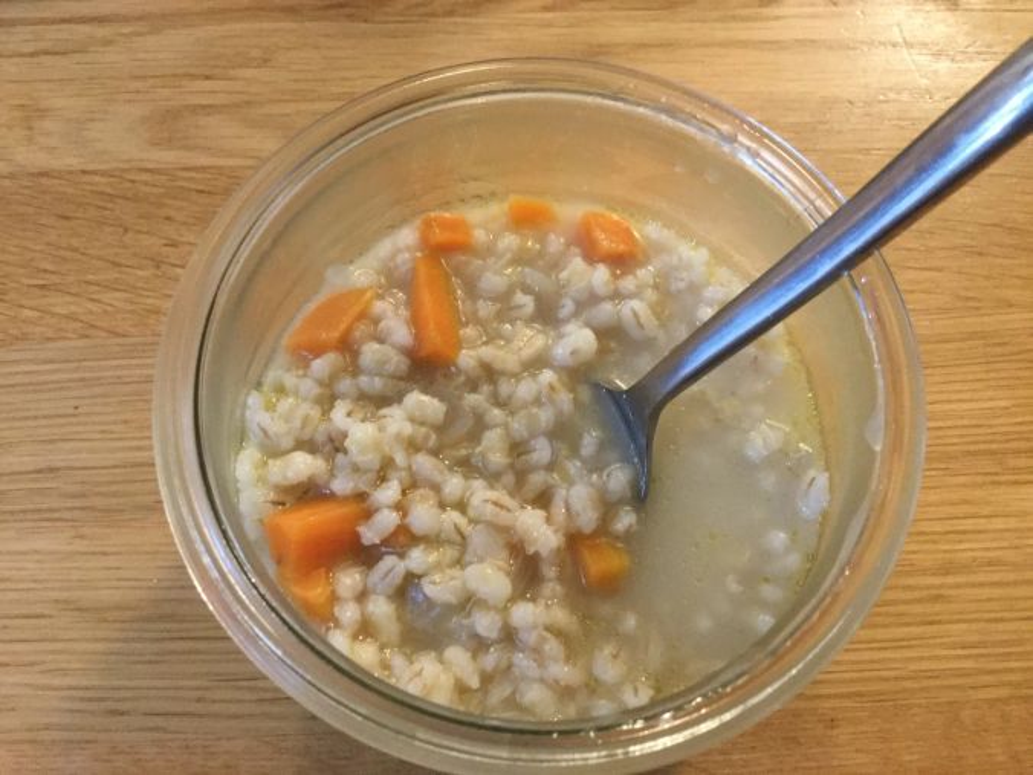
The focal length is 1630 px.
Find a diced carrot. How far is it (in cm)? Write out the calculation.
Position in the image: (433, 312)
Endpoints: (428, 254), (439, 364)
Apparent size = √((439 - 428)² + (364 - 254)²) = 111 px
Physical size ≈ 2.1 cm
Depth = focal length × physical size / apparent size = 1630 × 2.1 / 111 = 30.8 cm
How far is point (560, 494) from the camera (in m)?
0.293
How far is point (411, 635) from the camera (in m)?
0.286
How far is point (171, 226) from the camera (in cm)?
33.3
